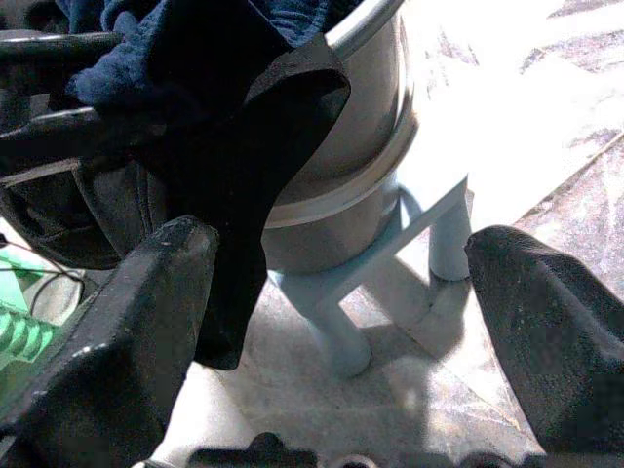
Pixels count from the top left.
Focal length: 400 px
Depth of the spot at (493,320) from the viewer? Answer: about 92 millimeters
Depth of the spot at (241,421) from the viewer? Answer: about 677 millimeters
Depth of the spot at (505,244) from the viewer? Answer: about 86 millimeters
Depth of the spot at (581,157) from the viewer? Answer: about 731 millimeters
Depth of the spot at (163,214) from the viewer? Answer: about 199 millimeters
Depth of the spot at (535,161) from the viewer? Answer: about 754 millimeters
